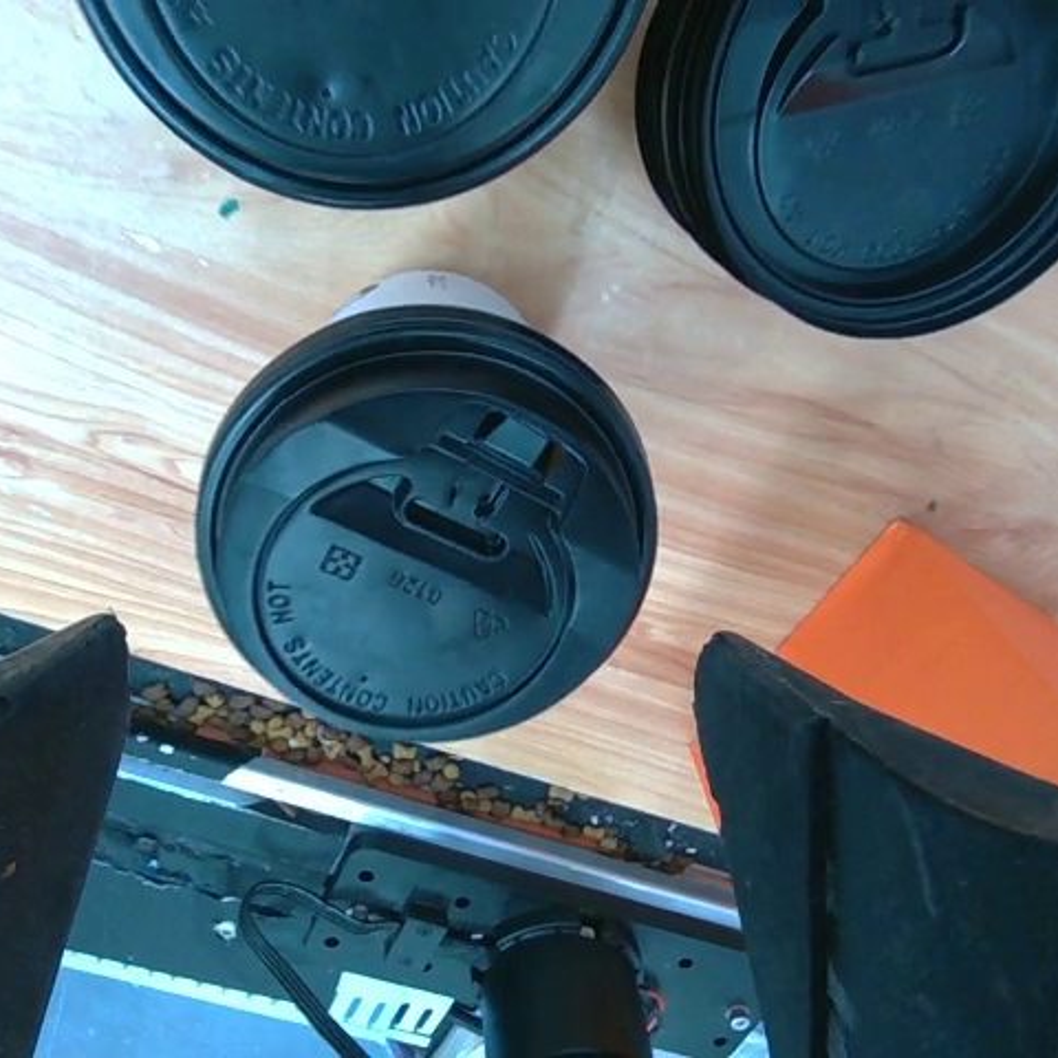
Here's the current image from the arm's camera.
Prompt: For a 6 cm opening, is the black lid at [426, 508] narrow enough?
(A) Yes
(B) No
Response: B

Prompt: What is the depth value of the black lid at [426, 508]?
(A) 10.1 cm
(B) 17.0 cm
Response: B

